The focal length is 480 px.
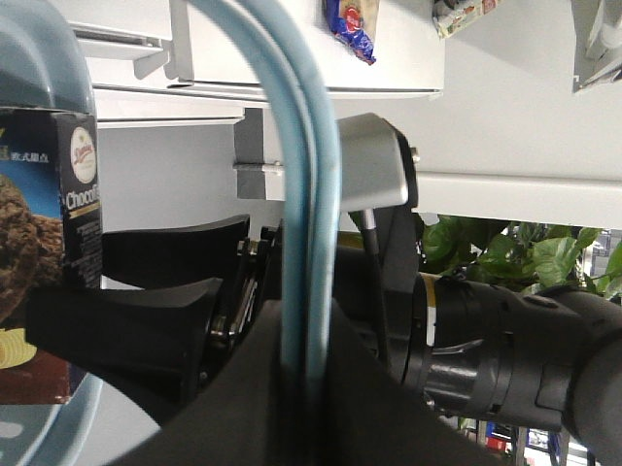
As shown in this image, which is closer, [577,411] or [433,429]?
[433,429]

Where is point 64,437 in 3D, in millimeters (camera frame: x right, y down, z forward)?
(-104, 100, 216)

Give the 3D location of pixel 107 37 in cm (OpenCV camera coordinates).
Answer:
(-12.1, -11.2, 30.6)

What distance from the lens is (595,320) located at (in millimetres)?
194

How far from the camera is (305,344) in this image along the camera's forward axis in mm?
91

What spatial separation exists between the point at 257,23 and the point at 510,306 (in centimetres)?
16.6

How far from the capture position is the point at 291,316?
0.297 ft

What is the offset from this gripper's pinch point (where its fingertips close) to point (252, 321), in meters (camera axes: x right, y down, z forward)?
(-0.017, 0.010, 0.056)

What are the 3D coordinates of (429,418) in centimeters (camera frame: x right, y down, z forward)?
(2.0, 3.1, 7.3)

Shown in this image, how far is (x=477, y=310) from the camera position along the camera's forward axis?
0.195 meters

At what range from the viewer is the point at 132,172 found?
4.031 feet

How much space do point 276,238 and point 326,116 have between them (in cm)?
12.5

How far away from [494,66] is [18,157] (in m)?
1.161

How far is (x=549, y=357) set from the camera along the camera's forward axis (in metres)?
0.188

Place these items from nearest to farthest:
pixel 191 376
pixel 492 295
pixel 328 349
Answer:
1. pixel 328 349
2. pixel 191 376
3. pixel 492 295

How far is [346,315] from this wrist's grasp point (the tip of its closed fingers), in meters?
0.070

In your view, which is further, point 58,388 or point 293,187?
point 58,388

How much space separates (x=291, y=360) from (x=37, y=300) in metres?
0.129

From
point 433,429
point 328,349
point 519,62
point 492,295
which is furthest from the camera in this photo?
point 519,62

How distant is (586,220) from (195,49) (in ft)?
3.478

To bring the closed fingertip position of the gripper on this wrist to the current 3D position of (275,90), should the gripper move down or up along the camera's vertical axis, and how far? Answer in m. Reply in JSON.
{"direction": "up", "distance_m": 0.052}

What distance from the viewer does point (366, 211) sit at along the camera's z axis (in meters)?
0.183

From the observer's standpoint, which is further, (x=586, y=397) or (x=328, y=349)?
(x=586, y=397)

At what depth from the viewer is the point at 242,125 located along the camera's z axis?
1527mm

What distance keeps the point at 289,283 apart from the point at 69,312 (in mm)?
119

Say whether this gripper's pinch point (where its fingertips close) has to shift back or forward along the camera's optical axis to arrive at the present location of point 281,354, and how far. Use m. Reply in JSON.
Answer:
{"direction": "back", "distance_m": 0.028}

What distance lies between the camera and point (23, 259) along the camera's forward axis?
0.610 feet
